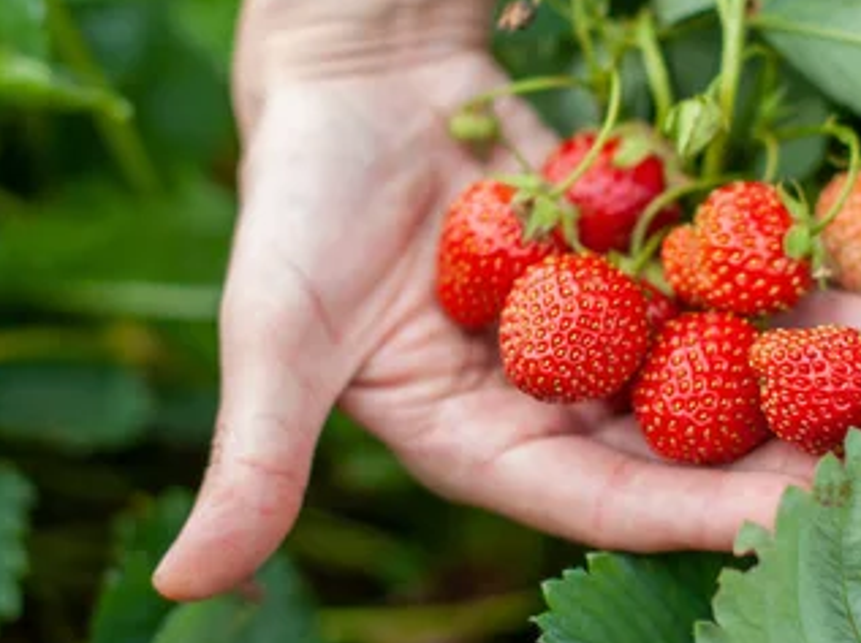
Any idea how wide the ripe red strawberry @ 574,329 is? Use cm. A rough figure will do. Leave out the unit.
3
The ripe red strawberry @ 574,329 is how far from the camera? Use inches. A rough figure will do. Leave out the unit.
18
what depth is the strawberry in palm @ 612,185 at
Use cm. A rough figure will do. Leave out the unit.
49
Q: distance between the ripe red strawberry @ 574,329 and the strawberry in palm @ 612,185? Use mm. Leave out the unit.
48
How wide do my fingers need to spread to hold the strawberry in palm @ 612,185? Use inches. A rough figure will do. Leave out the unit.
1
